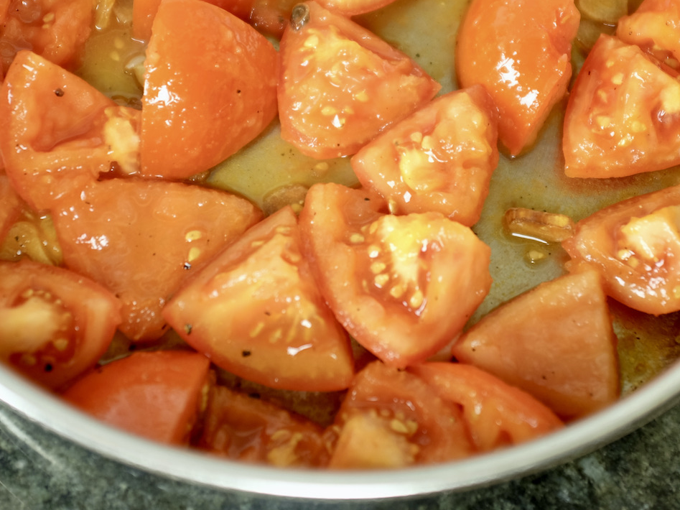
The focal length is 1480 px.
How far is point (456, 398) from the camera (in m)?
0.311
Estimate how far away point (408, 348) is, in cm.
31.8
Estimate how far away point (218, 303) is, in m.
0.320
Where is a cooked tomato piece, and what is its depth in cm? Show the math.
Location: (146, 240)
Opposite edges: (64, 253), (263, 215)
Apparent size = sqrt((263 - 64)^2 + (253 - 215)^2) = 203 px
Real size: about 4.6 cm
Depth = focal length * real size / apparent size = 1480 * 4.6 / 203 = 33.5 cm
